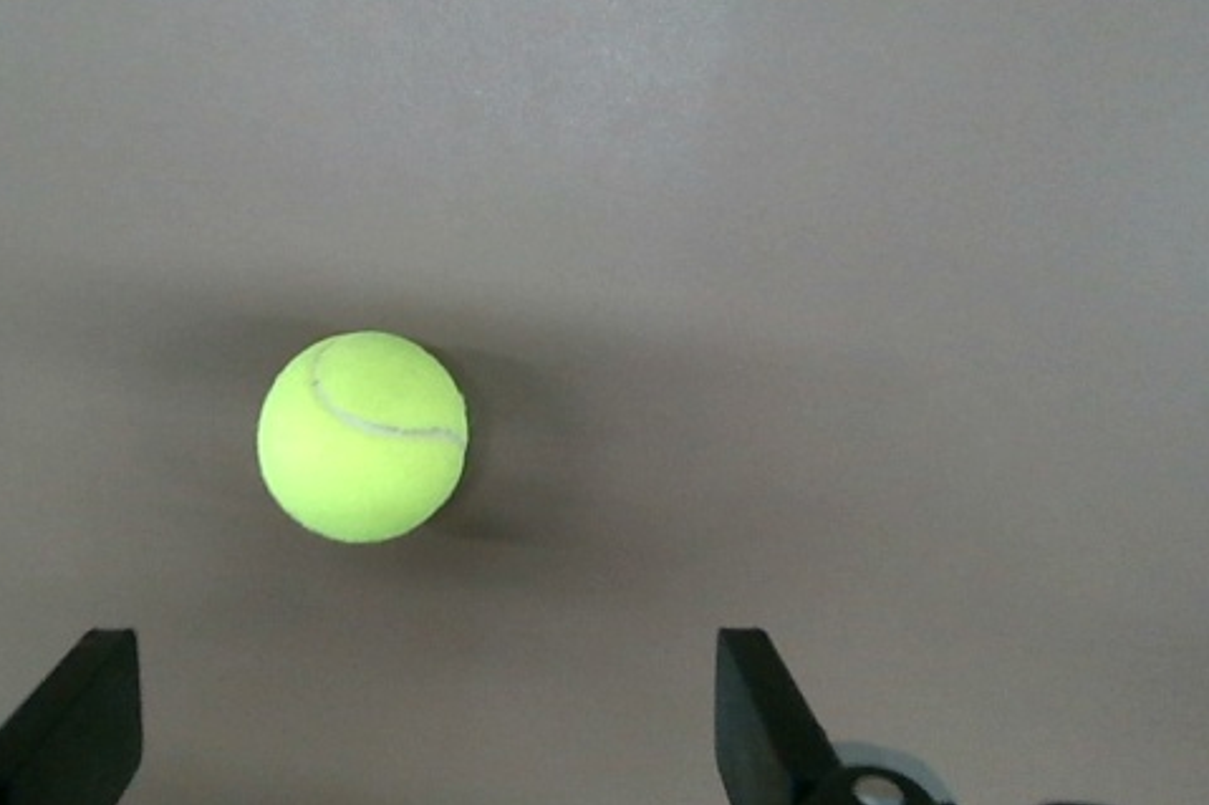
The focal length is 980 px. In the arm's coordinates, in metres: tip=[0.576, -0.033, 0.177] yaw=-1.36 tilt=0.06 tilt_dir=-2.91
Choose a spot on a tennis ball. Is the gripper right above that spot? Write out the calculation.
Tennis ball: at (364, 417)
Going straight down, the gripper lands at: (459, 408)
Offset right in the image ≈ -0.028 m
Offset up in the image ≈ 0.003 m
Image right, in the arm's axes = (cos(yaw), sin(yaw)) = (cos(-1.36), sin(-1.36)) = (0.209, -0.978)
Image up, in the arm's axes = (-sin(yaw), cos(yaw)) = (0.978, 0.209)
Move = offset right × image right + offset up × image up = -0.028 × (0.209, -0.978) + 0.003 × (0.978, 0.209) = (-0.003, 0.028) m
Goal = tip + move = (0.576, -0.033) + (-0.003, 0.028) = (0.573, -0.005) m
Distance to move = √((-0.003)² + 0.028²) = 0.028 m
Lined up (within 0.02 m)? 0.028 ≥ 0.02, so no
